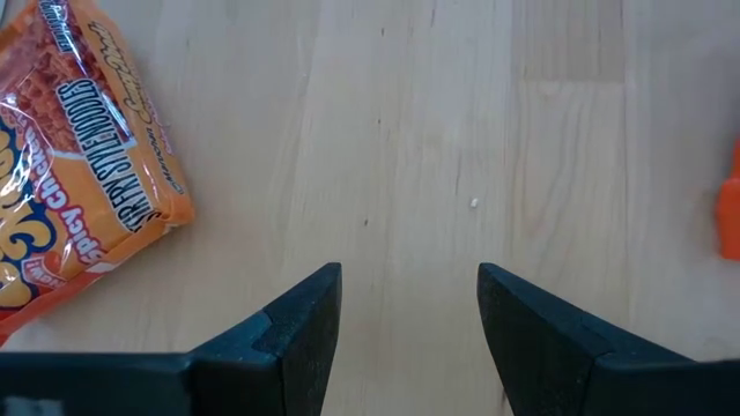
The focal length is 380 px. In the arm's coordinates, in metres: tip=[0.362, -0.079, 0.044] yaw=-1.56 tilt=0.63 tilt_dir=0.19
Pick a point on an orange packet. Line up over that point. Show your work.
Orange packet: pixel (80, 150)
Spot straight below the gripper: (413, 289)
Offset right in the image ≈ -0.133 m
Offset up in the image ≈ 0.054 m
Image right, in the arm's axes = (cos(yaw), sin(yaw)) = (cos(-1.56), sin(-1.56)) = (0.011, -1.000)
Image up, in the arm's axes = (-sin(yaw), cos(yaw)) = (1.000, 0.011)
Move = offset right · image right + offset up · image up = -0.133 · (0.011, -1.000) + 0.054 · (1.000, 0.011) = (0.053, 0.134) m
New position = tip + move = (0.362, -0.079) + (0.053, 0.134) = (0.415, 0.055) m
Distance to move = √(0.053² + 0.134²) = 0.144 m
Lined up to begin with (within 0.02 m)? 0.144 ≥ 0.02, so no
